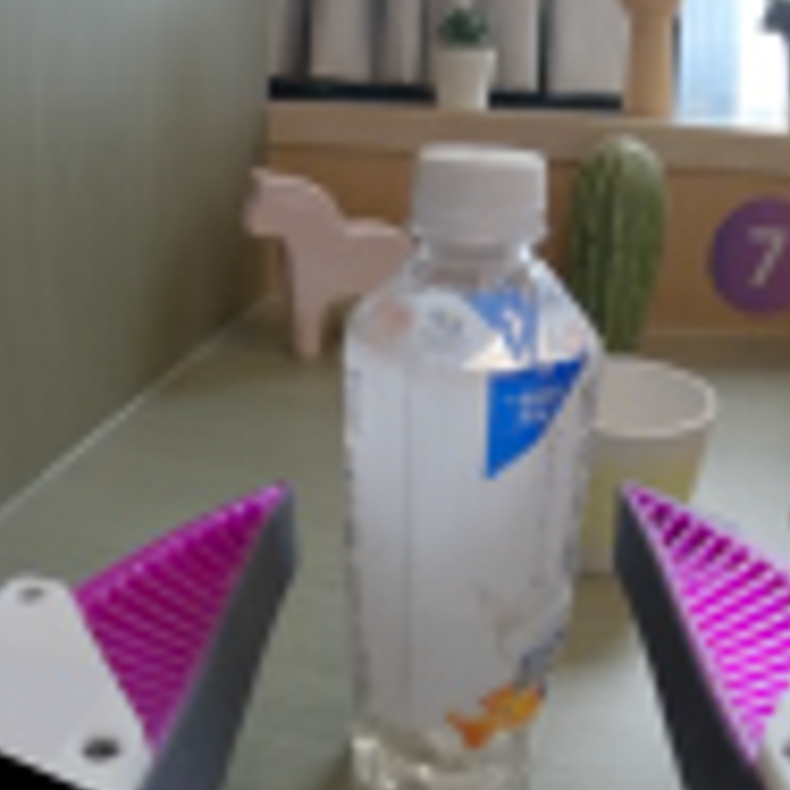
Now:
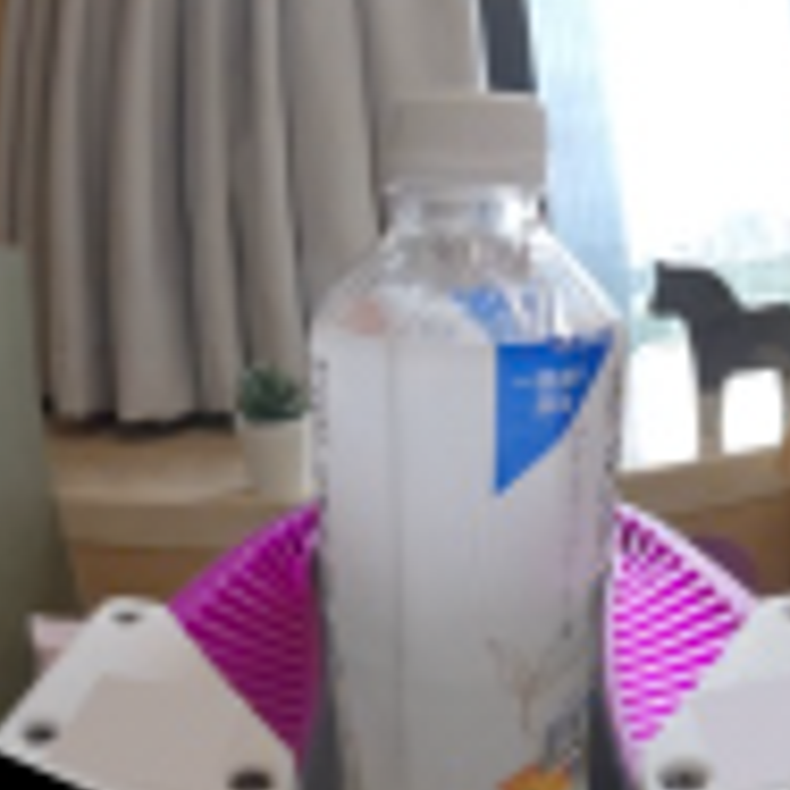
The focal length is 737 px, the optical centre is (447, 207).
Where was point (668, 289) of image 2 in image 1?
[777, 13]
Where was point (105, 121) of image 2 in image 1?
out of view
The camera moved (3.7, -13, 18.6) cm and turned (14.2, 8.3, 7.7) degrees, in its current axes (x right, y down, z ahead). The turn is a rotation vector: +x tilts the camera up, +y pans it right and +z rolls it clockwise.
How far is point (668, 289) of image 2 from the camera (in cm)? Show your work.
Same point in image 1: (777, 13)
Lens distortion: too large to triangulate
Depth by eye ≈ 59.8 cm
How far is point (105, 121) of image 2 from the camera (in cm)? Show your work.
Same point in image 1: out of view, so can't triangulate
Depth by eye ≈ 78.9 cm
